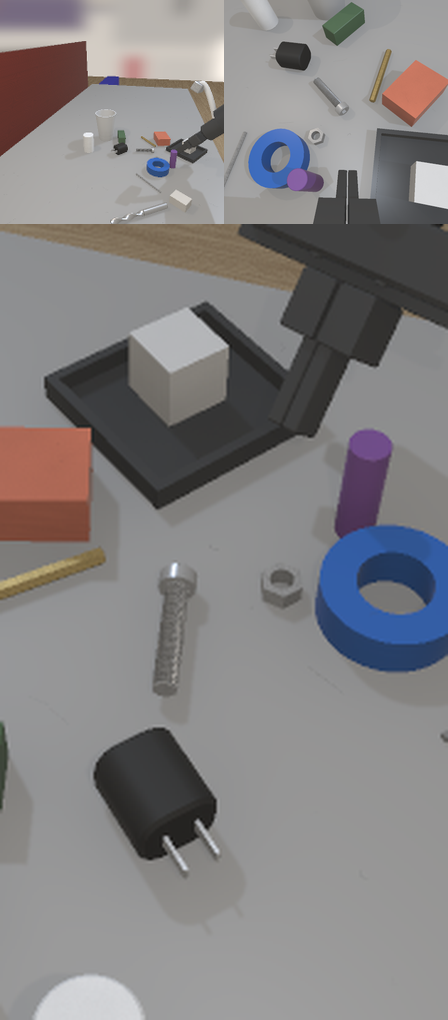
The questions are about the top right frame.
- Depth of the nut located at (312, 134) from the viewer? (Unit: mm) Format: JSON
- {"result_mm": 223}
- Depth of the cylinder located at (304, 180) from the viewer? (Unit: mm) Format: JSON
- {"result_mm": 158}
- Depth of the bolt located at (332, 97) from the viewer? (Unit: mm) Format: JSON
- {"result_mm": 228}
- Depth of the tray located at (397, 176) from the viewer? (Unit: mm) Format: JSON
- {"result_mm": 189}
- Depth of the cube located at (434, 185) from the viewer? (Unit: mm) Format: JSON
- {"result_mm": 151}
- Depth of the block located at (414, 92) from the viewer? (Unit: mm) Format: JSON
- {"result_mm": 195}
